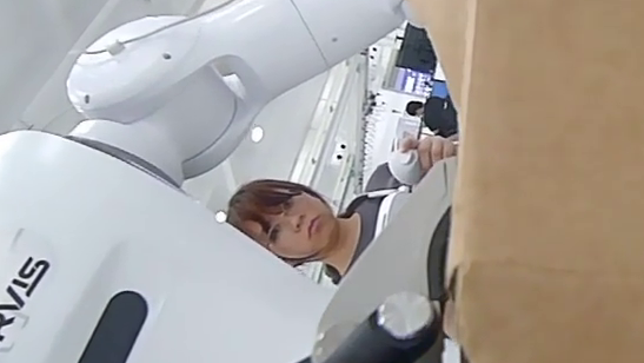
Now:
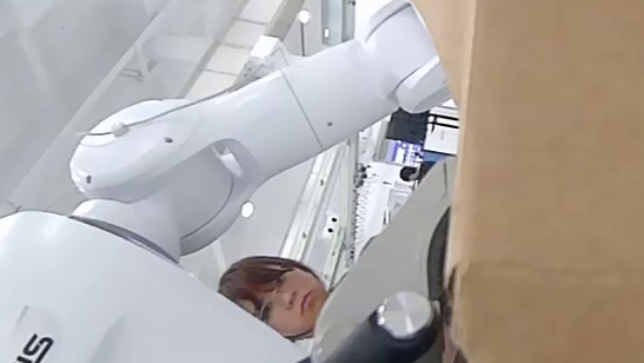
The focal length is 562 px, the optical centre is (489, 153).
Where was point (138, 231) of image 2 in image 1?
[138, 153]
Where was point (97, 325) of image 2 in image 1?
[95, 249]
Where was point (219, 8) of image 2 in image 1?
out of view
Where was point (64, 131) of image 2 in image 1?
[71, 51]
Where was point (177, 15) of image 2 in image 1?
out of view
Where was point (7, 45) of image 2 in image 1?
out of view
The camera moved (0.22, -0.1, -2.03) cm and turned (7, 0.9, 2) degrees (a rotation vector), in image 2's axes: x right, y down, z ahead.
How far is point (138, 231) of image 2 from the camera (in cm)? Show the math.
Match in image 1: (138, 153)
Lens distortion: small
Corrected for the turn = (138, 153) rotated by (-7, -0.9, -2) degrees = (124, 235)
Shift in x = 124 - 138 = -14 px
Pixels from centre = 124 - 489 = -365 px
Depth = (focal length * move right - pixels from centre * move ahead) / shift = (562 * 0.22 - (-365) * (-2.03)) / (-14) = (123.64 - 740.95) / (-14) = -617.31 / (-14) = 44.1 cm
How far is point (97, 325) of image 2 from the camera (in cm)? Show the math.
Match in image 1: (95, 249)
Lens distortion: too large to triangulate
Estimated depth: about 32.5 cm
